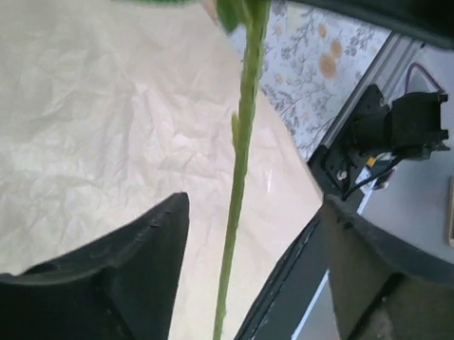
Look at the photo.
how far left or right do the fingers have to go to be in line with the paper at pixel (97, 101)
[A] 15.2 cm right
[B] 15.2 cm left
[B] 15.2 cm left
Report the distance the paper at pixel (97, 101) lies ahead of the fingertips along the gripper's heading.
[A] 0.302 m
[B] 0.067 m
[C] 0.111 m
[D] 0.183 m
[D] 0.183 m
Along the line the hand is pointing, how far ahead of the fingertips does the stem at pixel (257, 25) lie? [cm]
0.9 cm.
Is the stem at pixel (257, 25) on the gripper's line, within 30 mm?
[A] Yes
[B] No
[B] No
